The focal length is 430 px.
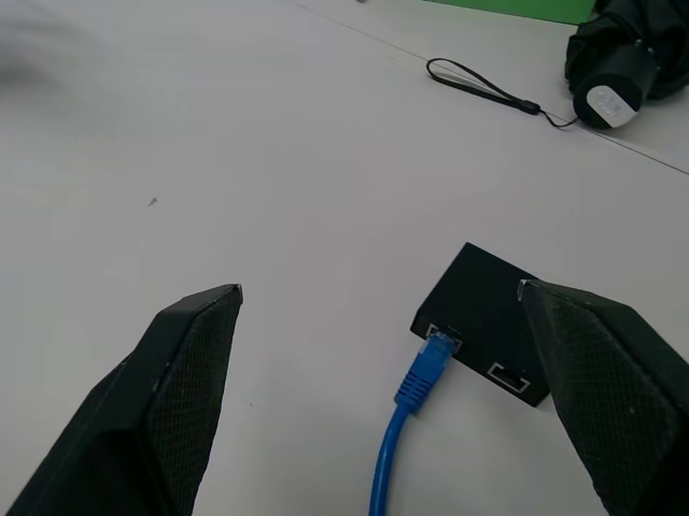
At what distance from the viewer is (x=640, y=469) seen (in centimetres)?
6.2

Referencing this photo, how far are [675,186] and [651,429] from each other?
256 mm

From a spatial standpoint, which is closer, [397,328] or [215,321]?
[215,321]

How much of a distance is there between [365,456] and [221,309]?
8.7 cm

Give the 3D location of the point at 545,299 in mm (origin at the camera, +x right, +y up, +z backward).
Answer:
(46, -9, -93)

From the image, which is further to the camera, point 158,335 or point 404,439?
point 404,439

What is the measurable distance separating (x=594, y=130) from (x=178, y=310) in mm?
302

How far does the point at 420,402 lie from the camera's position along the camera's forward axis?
15.3cm

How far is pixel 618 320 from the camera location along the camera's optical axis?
0.073 meters

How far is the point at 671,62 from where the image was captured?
0.924 feet

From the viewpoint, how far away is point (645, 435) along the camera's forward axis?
6.1 centimetres

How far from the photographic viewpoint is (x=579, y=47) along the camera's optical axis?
28.7 centimetres

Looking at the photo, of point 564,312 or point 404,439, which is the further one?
point 404,439

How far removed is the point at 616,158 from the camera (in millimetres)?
265

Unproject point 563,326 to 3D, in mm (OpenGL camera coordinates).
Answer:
(45, -14, -84)

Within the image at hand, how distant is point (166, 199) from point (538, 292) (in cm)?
19.2

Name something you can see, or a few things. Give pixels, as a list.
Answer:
- blue Ethernet cable (415,392)

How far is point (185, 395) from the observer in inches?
2.67
